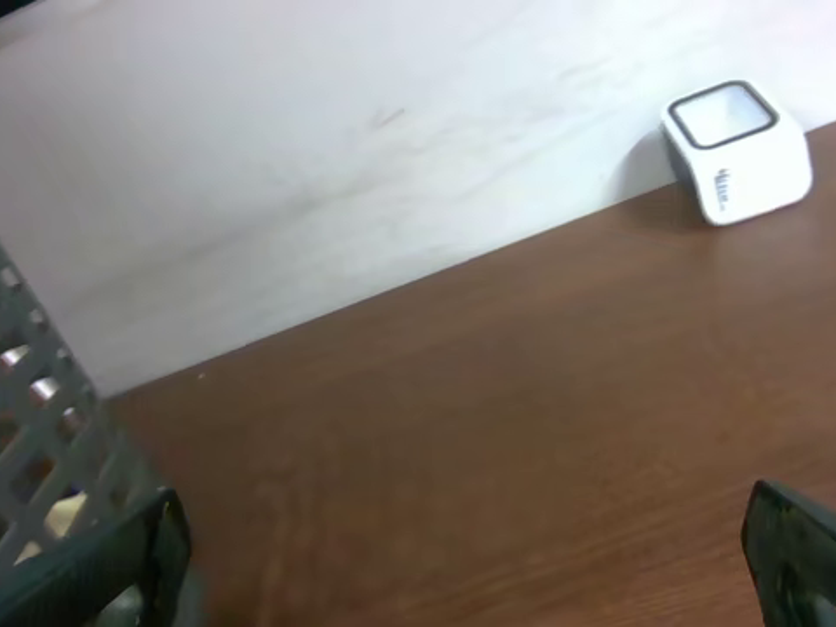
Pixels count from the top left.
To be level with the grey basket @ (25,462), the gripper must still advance 119 millimeters.
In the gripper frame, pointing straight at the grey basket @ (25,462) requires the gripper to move down.
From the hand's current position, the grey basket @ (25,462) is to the left.
